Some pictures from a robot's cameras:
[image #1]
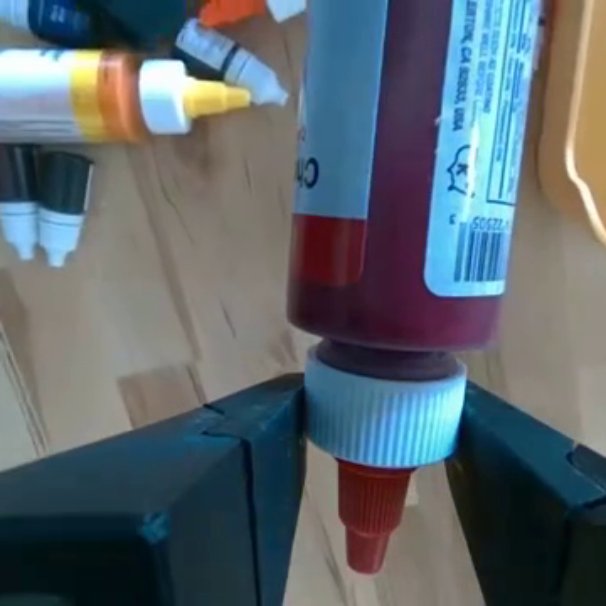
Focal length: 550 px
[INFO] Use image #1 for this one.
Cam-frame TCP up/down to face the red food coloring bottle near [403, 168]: Up.
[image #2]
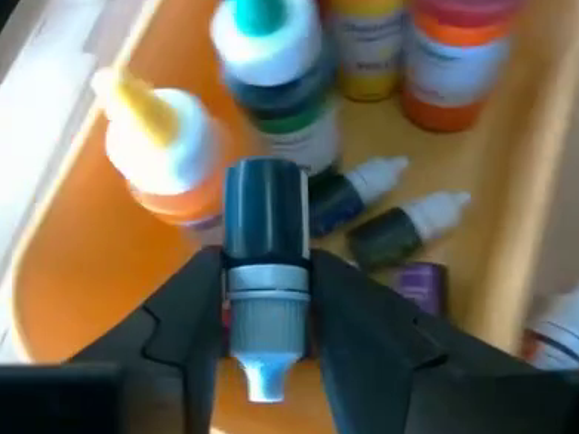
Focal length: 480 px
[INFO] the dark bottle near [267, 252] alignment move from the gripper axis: Left: 2 mm / up: 10 mm.
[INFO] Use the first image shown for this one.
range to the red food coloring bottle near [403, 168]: 68 mm.
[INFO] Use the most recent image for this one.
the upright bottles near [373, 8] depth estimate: 171 mm.
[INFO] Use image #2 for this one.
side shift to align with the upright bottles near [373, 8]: Right: 42 mm.
